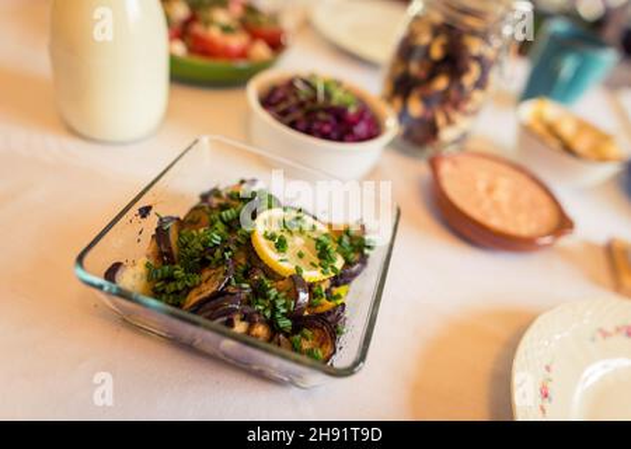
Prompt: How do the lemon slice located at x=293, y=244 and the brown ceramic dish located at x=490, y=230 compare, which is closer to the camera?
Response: the lemon slice

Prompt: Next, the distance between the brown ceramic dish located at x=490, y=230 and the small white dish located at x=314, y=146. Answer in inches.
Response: around 6.1 inches

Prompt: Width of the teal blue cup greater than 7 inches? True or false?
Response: false

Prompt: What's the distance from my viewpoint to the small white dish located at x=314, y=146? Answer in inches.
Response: around 24.3 inches

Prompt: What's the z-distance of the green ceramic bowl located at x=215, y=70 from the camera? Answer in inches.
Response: around 27.6 inches

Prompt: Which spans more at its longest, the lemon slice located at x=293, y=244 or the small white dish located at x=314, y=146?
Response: the small white dish

